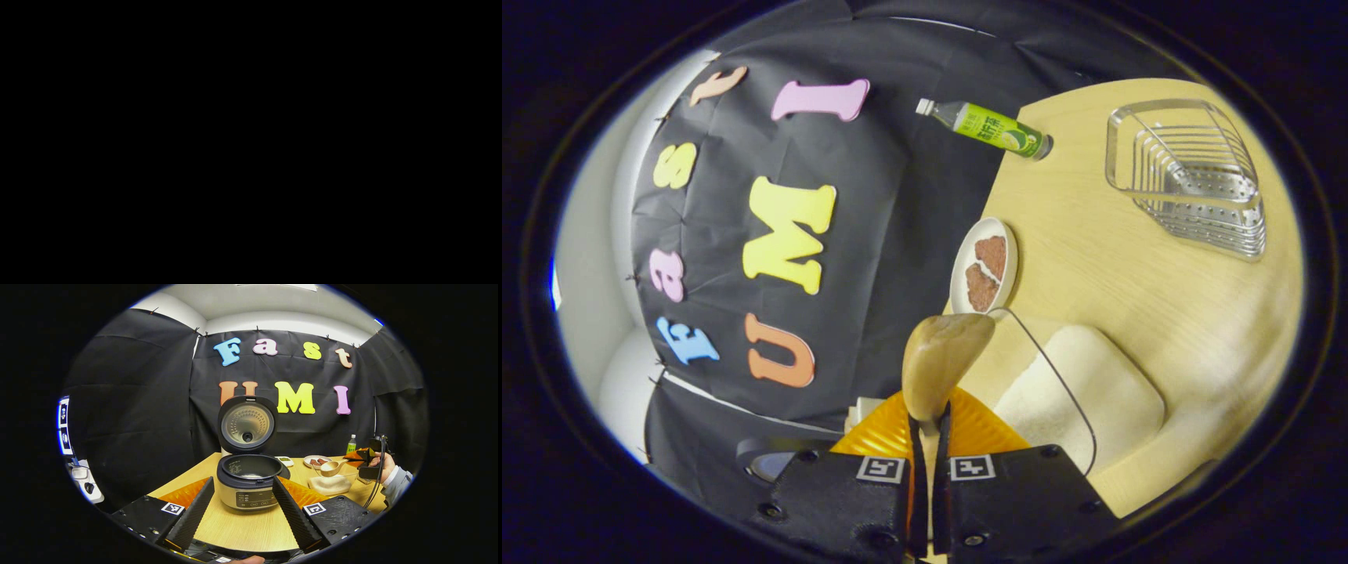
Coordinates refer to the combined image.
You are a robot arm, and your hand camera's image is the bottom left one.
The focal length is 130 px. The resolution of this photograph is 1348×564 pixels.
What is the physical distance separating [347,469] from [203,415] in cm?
113.7

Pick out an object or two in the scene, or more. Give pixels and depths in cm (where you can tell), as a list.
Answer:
- spoon (331, 468): 35.8 cm
- rice cooker (249, 482): 28.8 cm
- clear rice container (331, 484)
- small sectioned dish (284, 460)

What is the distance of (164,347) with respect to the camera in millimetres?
635

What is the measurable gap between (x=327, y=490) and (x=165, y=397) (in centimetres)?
113.0

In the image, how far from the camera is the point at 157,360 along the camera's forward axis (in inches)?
24.90

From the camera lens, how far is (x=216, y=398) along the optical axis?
97.9cm

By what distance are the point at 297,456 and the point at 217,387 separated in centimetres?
96.6

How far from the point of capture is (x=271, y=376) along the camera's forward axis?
979 mm

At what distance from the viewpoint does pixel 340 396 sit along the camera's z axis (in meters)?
0.88

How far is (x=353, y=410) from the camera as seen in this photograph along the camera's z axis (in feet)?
2.81

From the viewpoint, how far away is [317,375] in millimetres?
933

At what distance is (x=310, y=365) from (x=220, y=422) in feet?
3.44

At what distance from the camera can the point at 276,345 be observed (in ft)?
3.08

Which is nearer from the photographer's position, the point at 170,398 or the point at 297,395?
the point at 170,398

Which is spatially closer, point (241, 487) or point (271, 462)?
point (241, 487)

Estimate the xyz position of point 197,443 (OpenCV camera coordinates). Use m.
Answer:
(-0.442, 0.177, 1.003)

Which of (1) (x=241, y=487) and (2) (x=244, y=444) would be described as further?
(2) (x=244, y=444)

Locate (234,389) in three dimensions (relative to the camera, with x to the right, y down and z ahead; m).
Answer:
(-0.110, -0.333, 0.987)
